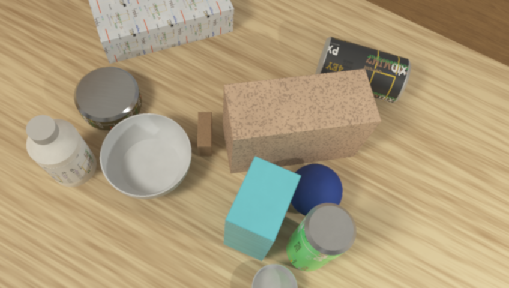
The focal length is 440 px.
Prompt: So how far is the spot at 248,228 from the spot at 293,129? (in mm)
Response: 129

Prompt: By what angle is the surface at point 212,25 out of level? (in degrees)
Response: 90

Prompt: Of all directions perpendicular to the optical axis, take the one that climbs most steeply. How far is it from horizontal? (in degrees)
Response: 23

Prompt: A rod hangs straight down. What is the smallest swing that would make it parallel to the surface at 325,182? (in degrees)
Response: 82

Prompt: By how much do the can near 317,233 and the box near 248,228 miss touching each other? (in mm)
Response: 20

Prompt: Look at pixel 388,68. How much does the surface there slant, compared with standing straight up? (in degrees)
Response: 75

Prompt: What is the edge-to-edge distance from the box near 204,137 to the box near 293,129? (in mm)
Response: 15

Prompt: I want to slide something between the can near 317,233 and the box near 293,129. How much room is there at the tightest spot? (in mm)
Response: 89

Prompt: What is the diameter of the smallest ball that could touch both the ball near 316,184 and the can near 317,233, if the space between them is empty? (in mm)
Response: 9

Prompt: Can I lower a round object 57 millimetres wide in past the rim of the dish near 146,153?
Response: yes

